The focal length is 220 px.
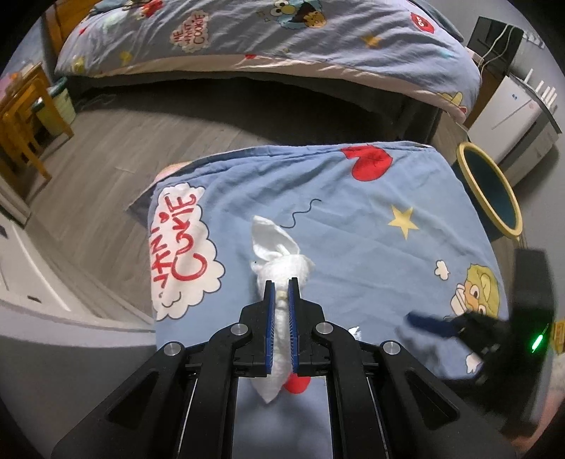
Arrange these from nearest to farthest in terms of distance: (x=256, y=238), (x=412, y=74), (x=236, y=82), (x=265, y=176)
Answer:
(x=256, y=238) < (x=265, y=176) < (x=412, y=74) < (x=236, y=82)

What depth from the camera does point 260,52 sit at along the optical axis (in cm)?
43.4

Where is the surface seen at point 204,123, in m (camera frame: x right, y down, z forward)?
(-0.264, -0.369, 0.630)

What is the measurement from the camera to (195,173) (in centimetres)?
24.5

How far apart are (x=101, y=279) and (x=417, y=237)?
0.657 metres

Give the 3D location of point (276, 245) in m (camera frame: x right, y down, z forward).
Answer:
(-0.004, 0.009, 0.157)

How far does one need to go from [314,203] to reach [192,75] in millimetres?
703

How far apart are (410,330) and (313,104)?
799 mm

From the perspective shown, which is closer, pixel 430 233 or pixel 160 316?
pixel 160 316

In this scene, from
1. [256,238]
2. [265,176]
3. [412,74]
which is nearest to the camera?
[256,238]

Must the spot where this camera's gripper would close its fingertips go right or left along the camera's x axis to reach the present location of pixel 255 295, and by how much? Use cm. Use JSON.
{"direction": "left", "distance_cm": 2.5}

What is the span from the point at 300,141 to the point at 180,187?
49.0cm

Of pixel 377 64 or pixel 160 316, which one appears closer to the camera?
pixel 160 316

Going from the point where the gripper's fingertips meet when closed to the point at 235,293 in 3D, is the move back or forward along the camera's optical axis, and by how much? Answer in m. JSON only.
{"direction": "forward", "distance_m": 0.069}

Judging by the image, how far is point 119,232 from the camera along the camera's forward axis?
1.470 feet

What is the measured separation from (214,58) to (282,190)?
56.1cm

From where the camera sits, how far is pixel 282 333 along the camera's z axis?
0.392 feet

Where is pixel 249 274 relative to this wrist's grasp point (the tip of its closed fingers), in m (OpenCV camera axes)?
(-0.032, 0.005, 0.079)

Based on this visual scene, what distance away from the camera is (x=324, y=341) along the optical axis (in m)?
0.068

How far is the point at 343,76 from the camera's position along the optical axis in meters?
0.404

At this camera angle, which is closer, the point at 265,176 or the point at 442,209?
the point at 265,176

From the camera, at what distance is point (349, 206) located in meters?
0.261

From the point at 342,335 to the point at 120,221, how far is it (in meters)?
0.603

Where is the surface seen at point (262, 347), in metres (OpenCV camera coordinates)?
(-0.007, 0.038, 0.066)

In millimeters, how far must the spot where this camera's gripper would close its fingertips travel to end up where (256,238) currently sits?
51

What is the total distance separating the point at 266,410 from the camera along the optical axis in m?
0.151

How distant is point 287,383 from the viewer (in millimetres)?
164
